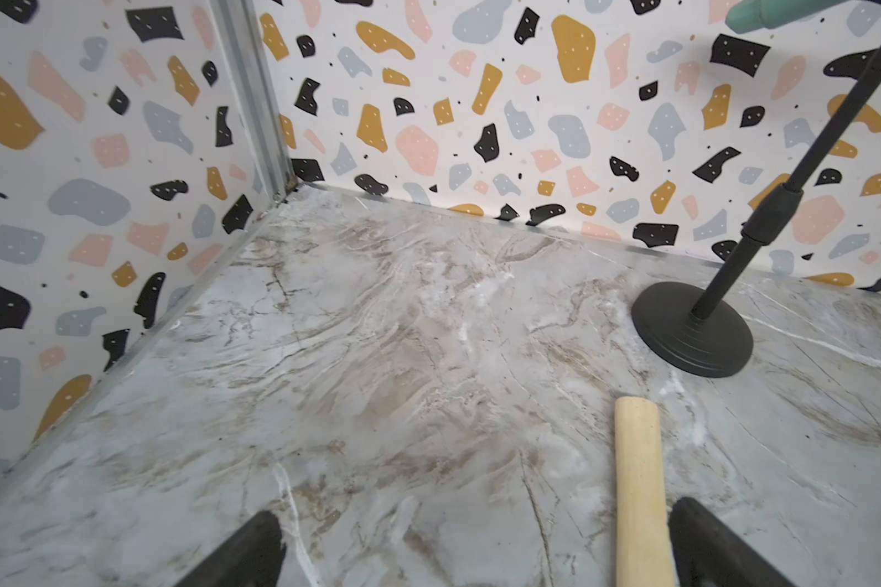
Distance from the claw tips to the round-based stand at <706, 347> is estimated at 33.9 centimeters.
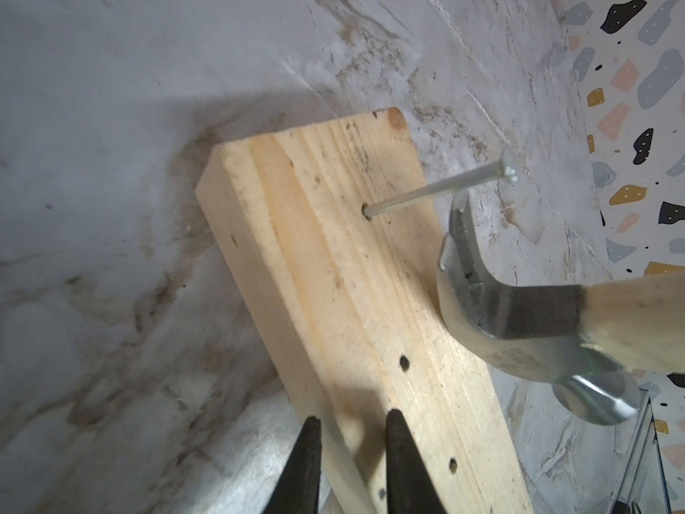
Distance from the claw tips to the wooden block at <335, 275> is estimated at 4.8 centimeters.
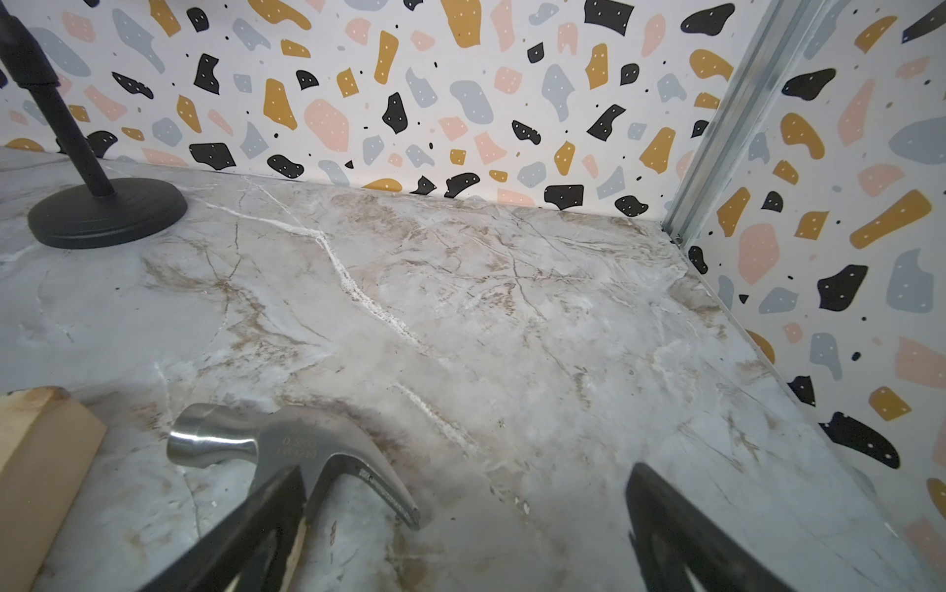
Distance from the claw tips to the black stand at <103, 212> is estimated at 41.6 centimeters.
